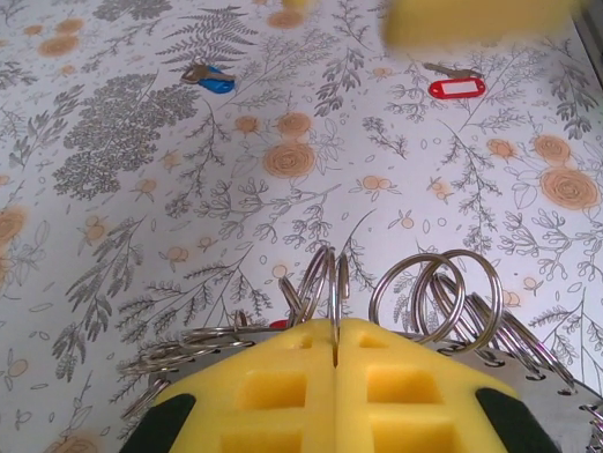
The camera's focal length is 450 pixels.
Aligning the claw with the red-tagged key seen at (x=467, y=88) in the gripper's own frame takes 121 mm to the right and 31 mm down.
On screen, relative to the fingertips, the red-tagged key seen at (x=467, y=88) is higher.
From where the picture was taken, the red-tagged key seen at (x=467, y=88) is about 395 mm away.
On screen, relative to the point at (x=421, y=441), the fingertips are higher.
